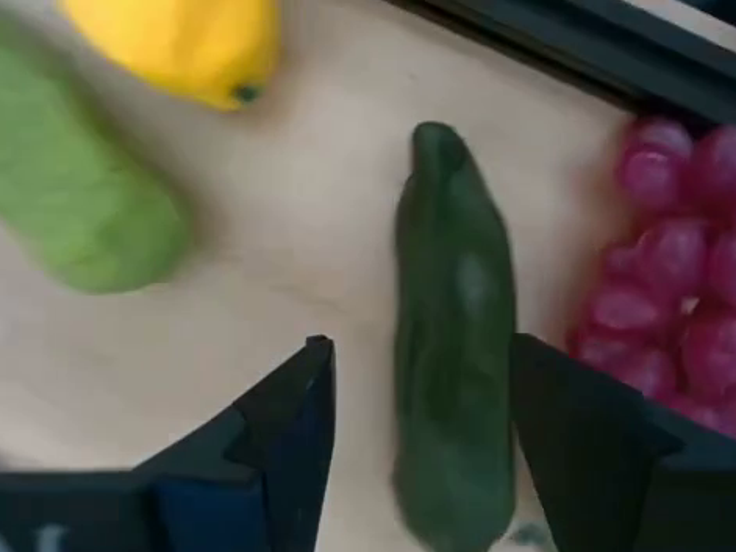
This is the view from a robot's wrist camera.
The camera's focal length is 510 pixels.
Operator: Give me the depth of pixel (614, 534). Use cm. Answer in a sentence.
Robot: The image puts pixel (614, 534) at a depth of 6.7cm.
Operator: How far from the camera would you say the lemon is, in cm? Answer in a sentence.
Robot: The camera depth at the lemon is 12.4cm.
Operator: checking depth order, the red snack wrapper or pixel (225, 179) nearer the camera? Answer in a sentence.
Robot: This photo doesn't show any red snack wrapper.
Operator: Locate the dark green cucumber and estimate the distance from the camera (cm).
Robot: (455, 394), 14.5cm
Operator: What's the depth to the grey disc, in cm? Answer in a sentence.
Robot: I don't see any grey disc in this image.
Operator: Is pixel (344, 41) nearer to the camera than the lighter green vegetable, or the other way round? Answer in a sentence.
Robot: Between pixel (344, 41) and the lighter green vegetable, the nearer to the camera turns out to be the lighter green vegetable.
